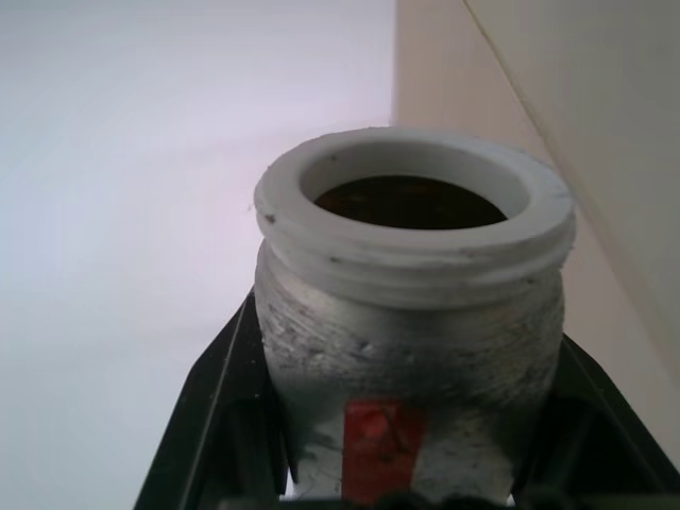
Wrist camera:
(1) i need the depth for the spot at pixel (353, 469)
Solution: Roughly 0.062 m
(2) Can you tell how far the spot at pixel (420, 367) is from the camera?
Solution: Roughly 0.054 m
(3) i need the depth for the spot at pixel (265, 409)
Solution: Roughly 0.061 m
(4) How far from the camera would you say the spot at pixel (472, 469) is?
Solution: Roughly 0.062 m
